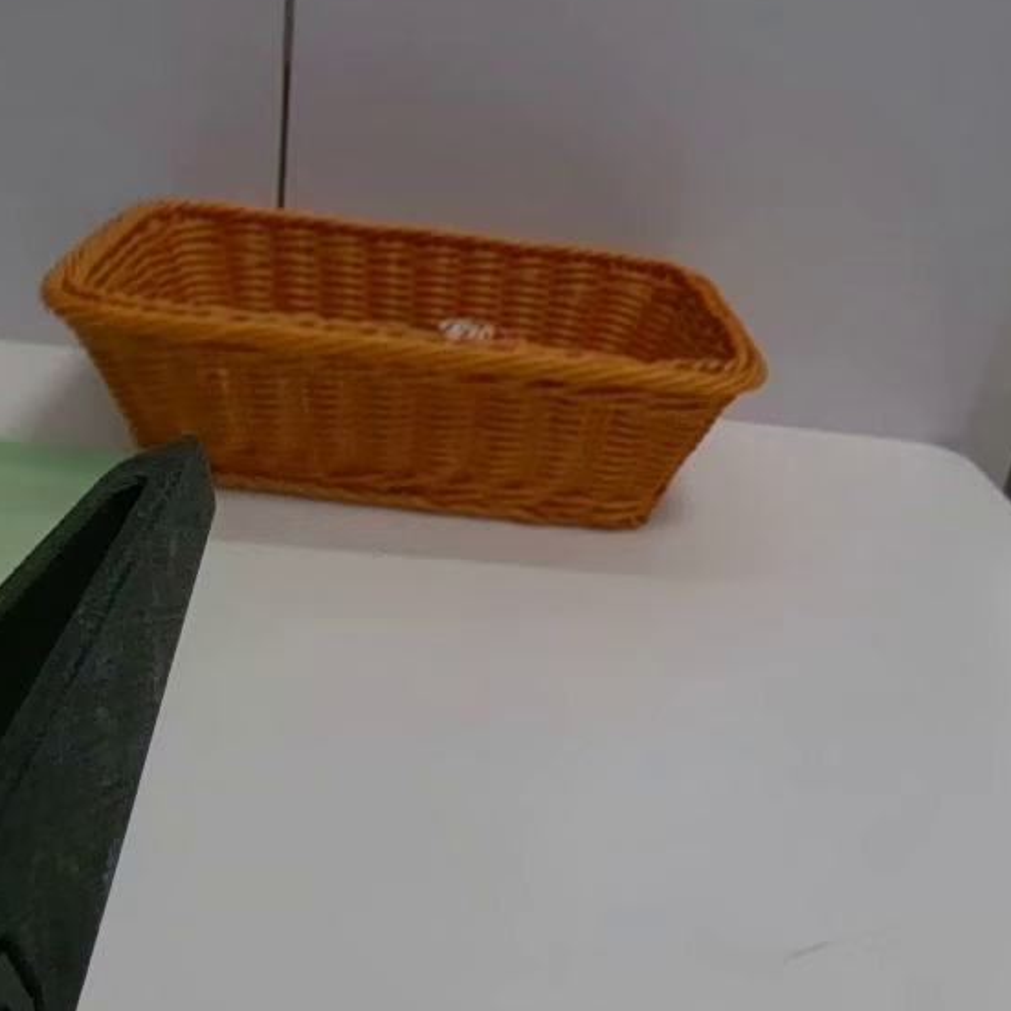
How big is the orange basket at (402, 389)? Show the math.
Real size ~ 25.5 cm
Opposite edges: (64, 324), (725, 409)
Apparent size = sqrt((725 - 64)**2 + (409 - 324)**2) = 666 px
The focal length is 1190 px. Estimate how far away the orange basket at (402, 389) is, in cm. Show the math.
Depth = focal length * real size / apparent size = 1190 * 25.5 / 666 = 45.6 cm
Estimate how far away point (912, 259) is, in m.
0.649
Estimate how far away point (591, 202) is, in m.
0.625
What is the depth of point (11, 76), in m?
0.580
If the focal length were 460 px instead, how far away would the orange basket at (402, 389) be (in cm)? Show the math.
Depth = focal length * real size / apparent size = 460 * 25.5 / 666 = 17.6 cm
